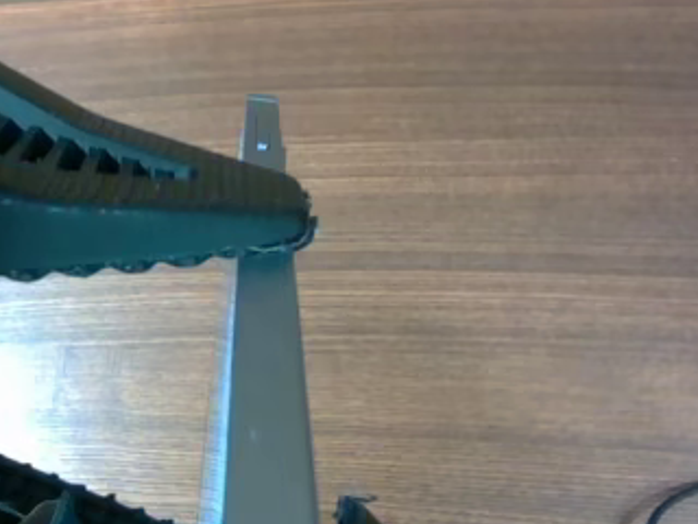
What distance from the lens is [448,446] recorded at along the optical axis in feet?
1.351

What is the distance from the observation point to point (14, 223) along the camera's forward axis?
7.4 cm

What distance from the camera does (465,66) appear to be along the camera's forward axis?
51.0 centimetres

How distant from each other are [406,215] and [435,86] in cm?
9.9

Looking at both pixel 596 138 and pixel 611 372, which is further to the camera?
pixel 596 138

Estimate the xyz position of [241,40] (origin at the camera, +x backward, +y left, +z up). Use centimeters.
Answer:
(-51.7, 8.0, 16.3)

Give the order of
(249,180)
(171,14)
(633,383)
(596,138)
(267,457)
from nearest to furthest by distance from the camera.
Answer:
(267,457) < (249,180) < (633,383) < (596,138) < (171,14)

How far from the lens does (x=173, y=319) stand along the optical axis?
0.434m

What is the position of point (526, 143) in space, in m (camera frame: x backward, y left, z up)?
(-0.488, -0.110, 0.076)

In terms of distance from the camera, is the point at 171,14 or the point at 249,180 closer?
the point at 249,180

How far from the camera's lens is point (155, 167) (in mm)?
96

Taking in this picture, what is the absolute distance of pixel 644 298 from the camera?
0.450m

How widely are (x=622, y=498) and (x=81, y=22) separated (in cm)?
48.0

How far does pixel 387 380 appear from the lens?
425 mm

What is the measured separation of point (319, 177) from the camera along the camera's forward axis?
18.69 inches

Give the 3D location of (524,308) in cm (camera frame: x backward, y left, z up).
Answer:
(-44.4, -10.0, -2.8)

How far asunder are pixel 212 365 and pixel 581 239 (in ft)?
0.771

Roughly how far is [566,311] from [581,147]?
0.111 meters

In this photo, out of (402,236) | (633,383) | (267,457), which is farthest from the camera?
(402,236)

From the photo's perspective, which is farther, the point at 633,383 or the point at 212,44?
the point at 212,44

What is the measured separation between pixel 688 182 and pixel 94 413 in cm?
38.8

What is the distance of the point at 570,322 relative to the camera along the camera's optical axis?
442 millimetres

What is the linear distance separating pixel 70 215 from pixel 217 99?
1.438 feet
